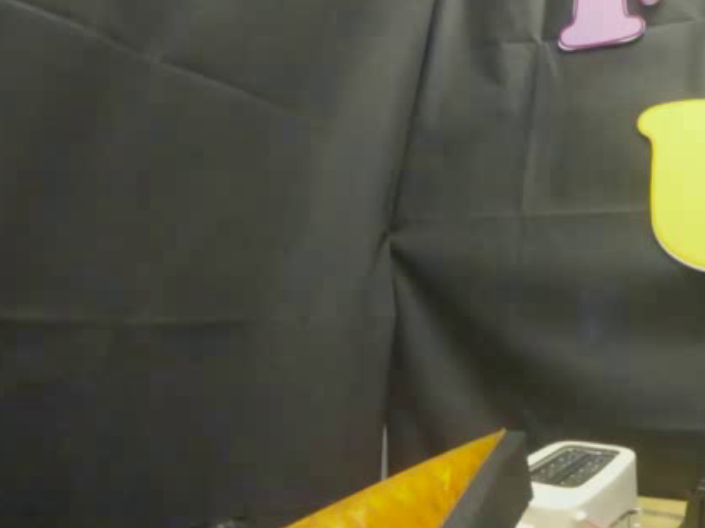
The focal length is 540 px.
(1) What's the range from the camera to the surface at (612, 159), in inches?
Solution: 31.8in.
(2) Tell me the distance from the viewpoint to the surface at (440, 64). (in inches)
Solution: 44.5in.
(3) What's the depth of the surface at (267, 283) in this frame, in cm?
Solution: 86.9cm.
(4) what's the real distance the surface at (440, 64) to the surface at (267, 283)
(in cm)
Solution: 68.3cm.
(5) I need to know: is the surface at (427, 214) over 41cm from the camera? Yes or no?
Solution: Yes.
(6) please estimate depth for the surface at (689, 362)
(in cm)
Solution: 65.9cm.
